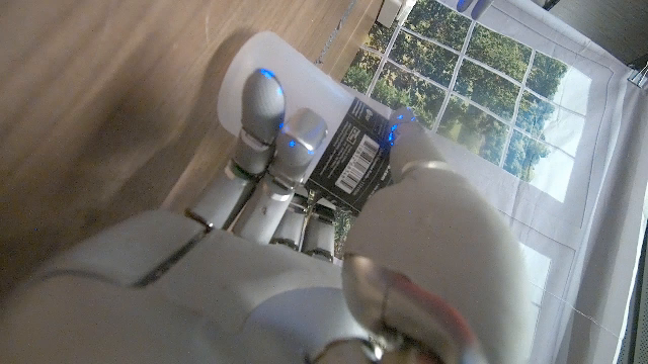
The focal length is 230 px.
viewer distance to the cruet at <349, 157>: 12.1 cm.
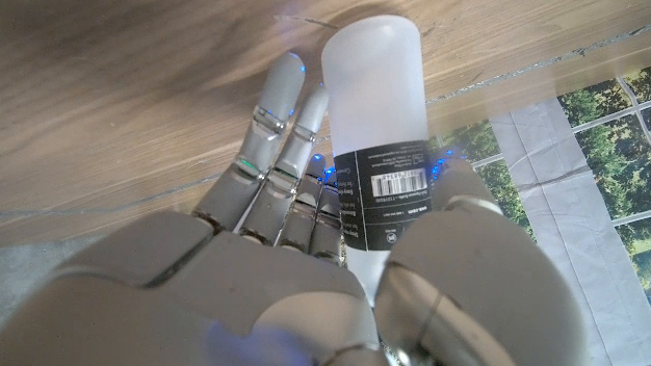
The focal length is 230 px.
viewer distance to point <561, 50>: 26.3 cm.
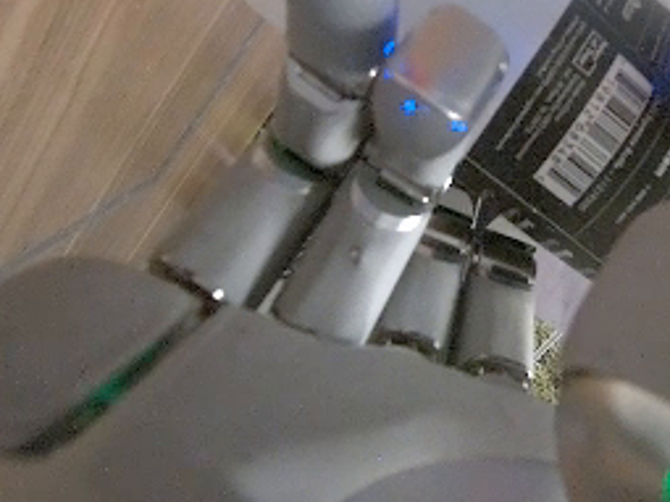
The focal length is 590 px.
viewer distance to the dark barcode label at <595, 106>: 10.9 cm.
